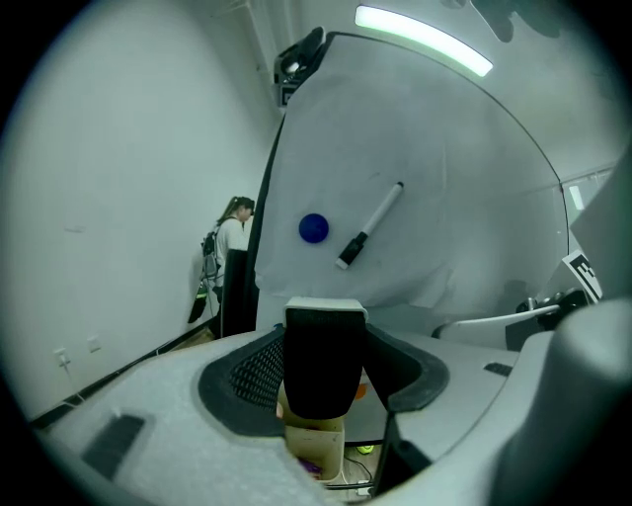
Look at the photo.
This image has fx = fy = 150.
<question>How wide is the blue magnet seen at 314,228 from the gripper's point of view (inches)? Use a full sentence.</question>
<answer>The real width of the blue magnet seen at 314,228 is roughly 1.2 in.</answer>
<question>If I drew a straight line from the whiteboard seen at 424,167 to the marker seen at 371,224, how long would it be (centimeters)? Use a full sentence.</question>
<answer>A straight line from the whiteboard seen at 424,167 to the marker seen at 371,224 would be 10.6 cm long.</answer>
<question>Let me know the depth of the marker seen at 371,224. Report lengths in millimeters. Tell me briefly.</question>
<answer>The depth of the marker seen at 371,224 is 144 mm.</answer>
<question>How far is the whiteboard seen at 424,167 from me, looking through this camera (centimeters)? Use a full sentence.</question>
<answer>The camera is separated from the whiteboard seen at 424,167 by 14.4 cm.</answer>
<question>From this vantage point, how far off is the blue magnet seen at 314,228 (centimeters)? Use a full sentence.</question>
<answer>The distance between the lens and the blue magnet seen at 314,228 is 14.5 cm.</answer>
